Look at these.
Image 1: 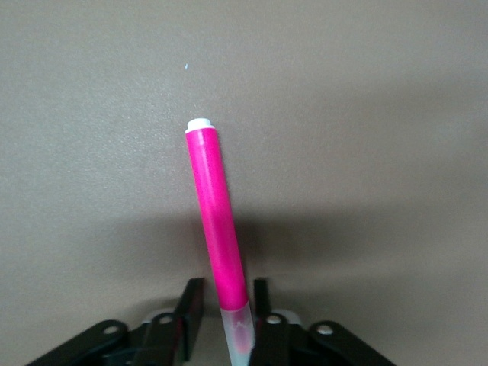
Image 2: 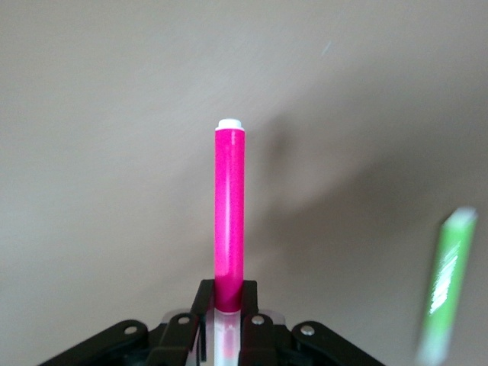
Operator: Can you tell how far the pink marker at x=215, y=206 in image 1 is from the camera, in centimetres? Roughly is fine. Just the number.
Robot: 14
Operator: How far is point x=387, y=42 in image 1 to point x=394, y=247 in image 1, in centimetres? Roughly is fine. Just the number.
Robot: 11
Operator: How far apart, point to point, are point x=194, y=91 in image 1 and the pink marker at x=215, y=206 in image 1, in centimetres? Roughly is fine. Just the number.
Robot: 6
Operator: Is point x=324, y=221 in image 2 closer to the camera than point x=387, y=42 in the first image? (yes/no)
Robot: no
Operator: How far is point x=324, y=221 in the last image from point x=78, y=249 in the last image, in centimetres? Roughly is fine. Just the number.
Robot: 20
